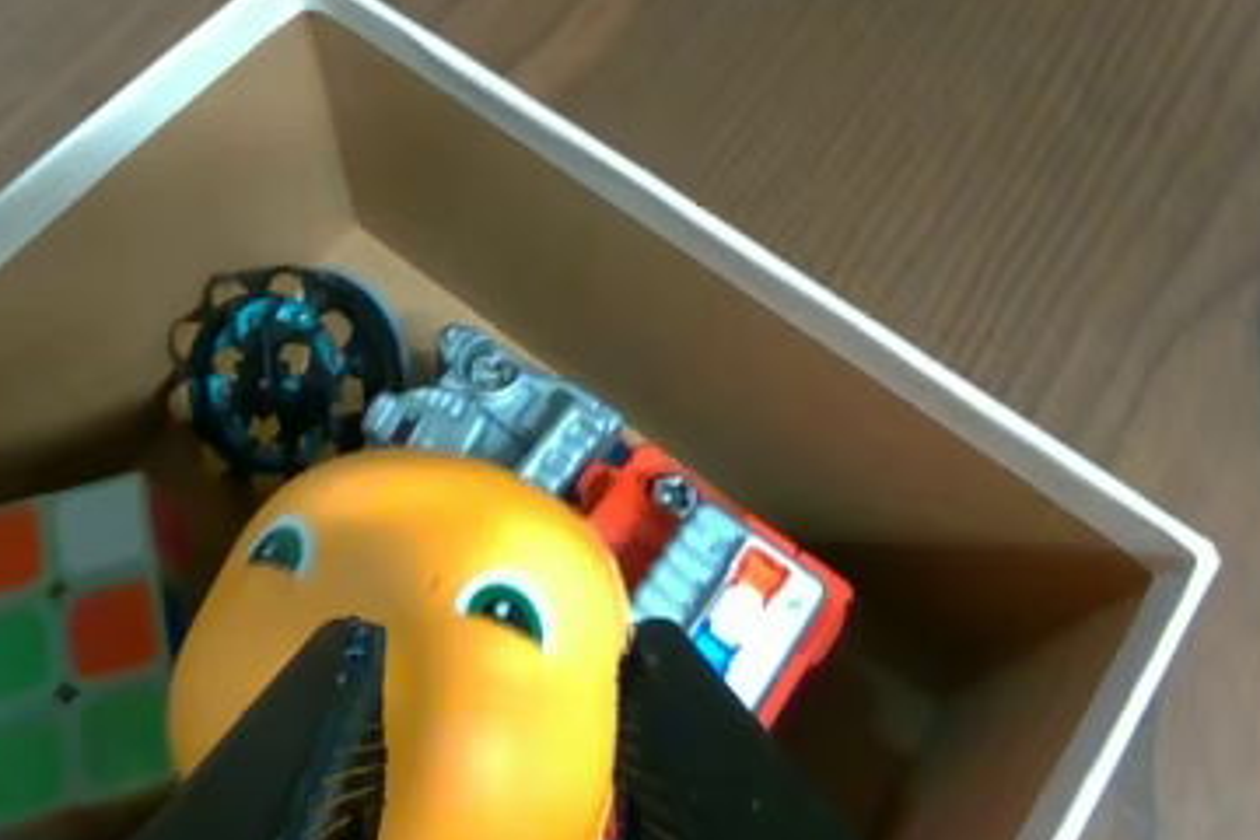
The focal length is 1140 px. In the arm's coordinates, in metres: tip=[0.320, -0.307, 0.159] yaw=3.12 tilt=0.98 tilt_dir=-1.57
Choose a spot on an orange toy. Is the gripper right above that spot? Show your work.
Orange toy: at (414, 540)
Where the gripper would land: (475, 723)
Error right in the image ≈ -0.007 m
Error up in the image ≈ 0.020 m
Image right, in the arm's axes = (cos(yaw), sin(yaw)) = (cos(3.12), sin(3.12)) = (-1.000, 0.022)
Image up, in the arm's axes = (-sin(yaw), cos(yaw)) = (-0.022, -1.000)
Move = error right * image right + error up * image up = -0.007 * (-1.000, 0.022) + 0.020 * (-0.022, -1.000) = (0.007, -0.020) m
New position = tip + move = (0.320, -0.307) + (0.007, -0.020) = (0.327, -0.327) m
Distance to move = sqrt(0.007^2 + (-0.020)^2) = 0.021 m
Lined up (within 0.02 m)? 0.021 >= 0.02, so no
